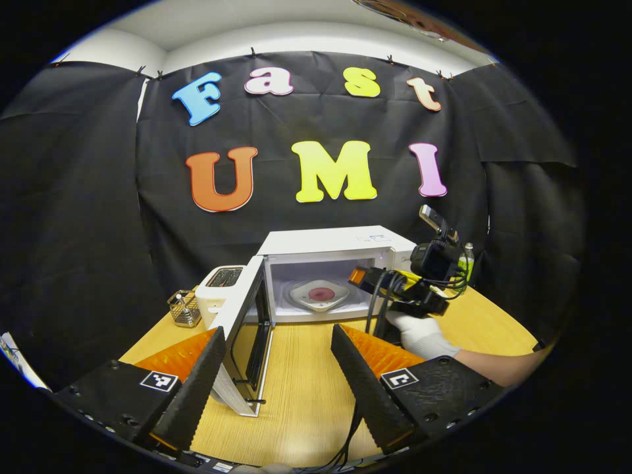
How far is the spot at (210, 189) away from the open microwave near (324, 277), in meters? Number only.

0.618

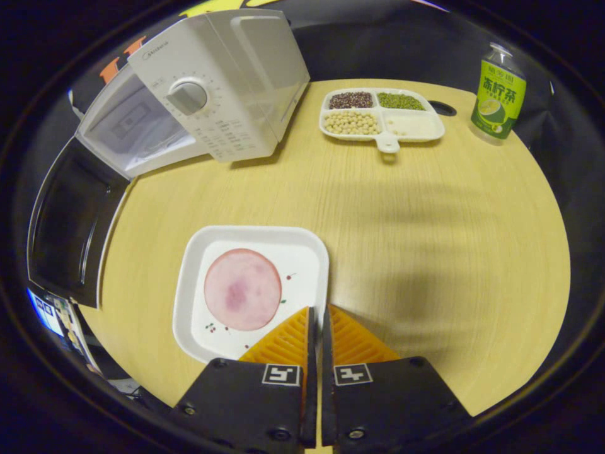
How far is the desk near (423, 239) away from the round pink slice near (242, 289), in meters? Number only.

0.158

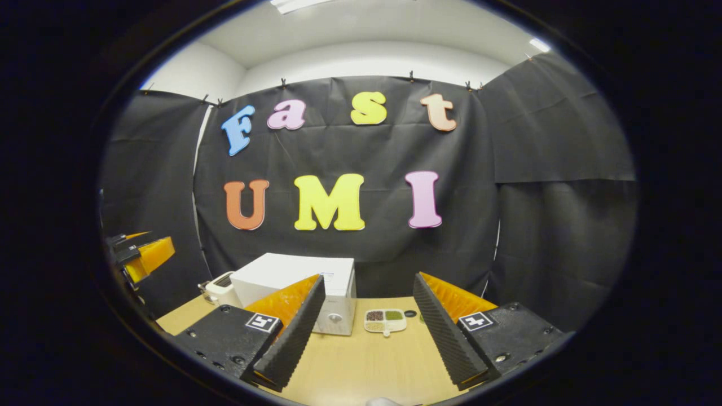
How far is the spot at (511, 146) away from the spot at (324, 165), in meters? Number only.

0.993

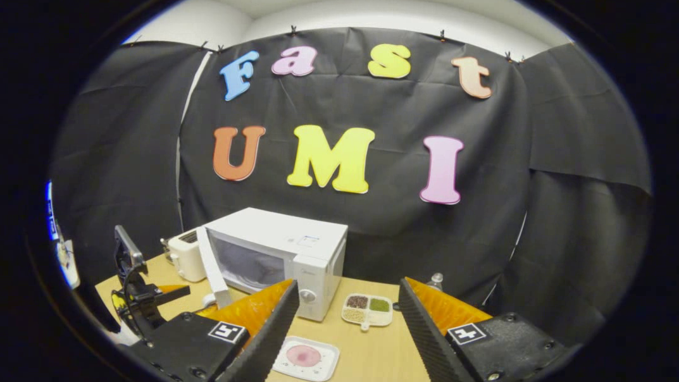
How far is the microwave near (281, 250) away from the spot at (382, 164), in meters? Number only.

0.547

